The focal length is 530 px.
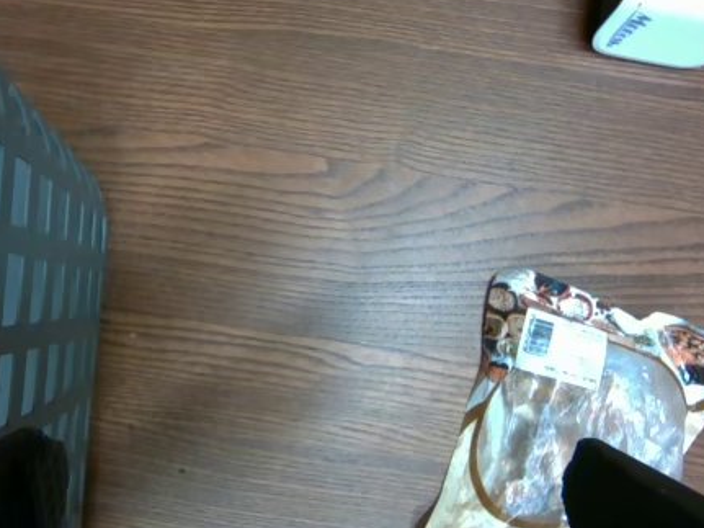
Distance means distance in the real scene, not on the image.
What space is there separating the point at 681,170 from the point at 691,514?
0.39 meters

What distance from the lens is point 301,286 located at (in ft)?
1.17

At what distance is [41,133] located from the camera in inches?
8.71

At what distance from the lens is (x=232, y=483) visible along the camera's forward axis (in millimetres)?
340

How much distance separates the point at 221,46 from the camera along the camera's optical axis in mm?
362

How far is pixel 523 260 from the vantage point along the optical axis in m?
0.38

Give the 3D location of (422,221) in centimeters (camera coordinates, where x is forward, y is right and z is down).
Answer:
(36.8, 4.7, -2.9)

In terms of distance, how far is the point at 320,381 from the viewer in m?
0.35

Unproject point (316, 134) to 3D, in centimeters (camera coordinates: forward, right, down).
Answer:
(36.5, -2.5, -8.8)

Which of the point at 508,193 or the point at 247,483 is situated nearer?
the point at 247,483

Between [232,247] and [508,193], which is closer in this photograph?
[232,247]

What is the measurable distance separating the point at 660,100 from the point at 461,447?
0.28 m

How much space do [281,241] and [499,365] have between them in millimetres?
168

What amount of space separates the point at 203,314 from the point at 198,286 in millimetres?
19

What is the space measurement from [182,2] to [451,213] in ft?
0.78

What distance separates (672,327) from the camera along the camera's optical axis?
0.38 m

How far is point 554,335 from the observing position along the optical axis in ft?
1.15

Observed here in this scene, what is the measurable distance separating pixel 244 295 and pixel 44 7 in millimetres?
241

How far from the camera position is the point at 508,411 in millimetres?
356

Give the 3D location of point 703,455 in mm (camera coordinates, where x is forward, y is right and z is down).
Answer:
(378, 241, 132)
